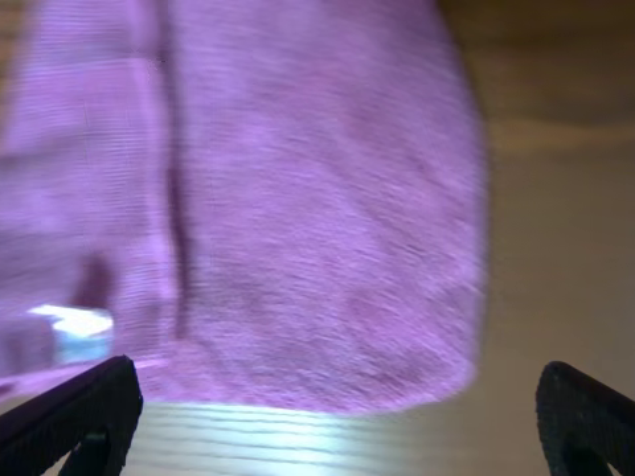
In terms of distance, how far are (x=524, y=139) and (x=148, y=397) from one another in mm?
215

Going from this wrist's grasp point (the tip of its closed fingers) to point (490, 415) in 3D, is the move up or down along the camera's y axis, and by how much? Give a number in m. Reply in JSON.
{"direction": "down", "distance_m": 0.055}

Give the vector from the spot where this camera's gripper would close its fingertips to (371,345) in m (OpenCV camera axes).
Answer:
(0.023, 0.019, 0.116)

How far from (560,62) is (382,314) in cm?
13.4

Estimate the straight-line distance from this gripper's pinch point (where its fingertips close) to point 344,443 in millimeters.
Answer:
150

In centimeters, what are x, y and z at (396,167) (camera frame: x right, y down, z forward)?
(3.5, -3.2, 19.0)

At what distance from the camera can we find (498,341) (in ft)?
0.666

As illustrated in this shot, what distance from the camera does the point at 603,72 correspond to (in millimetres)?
172

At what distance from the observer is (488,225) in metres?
0.191

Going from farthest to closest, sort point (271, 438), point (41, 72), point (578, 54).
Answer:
point (271, 438), point (41, 72), point (578, 54)

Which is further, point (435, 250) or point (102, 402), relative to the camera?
point (435, 250)

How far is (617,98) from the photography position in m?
0.174

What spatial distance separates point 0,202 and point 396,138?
0.183 meters

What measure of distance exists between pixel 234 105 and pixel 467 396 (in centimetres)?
17.8

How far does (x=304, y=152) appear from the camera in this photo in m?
0.193

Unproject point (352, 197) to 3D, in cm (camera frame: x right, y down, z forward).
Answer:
(1.6, -1.8, 19.6)

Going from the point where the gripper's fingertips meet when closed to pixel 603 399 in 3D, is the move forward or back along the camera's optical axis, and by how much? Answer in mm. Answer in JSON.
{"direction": "back", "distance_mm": 23}

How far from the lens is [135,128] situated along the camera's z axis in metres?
0.192

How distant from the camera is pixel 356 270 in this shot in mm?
203

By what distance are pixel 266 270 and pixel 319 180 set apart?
51 mm

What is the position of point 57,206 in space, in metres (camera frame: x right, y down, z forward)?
(-0.122, -0.015, 0.205)

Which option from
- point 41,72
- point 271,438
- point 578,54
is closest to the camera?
point 578,54

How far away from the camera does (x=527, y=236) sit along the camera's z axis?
19.0 centimetres

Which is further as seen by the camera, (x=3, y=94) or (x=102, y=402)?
(x=3, y=94)

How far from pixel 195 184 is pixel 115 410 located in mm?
127

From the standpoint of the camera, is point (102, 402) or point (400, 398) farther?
point (400, 398)

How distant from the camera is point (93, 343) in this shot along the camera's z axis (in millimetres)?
199
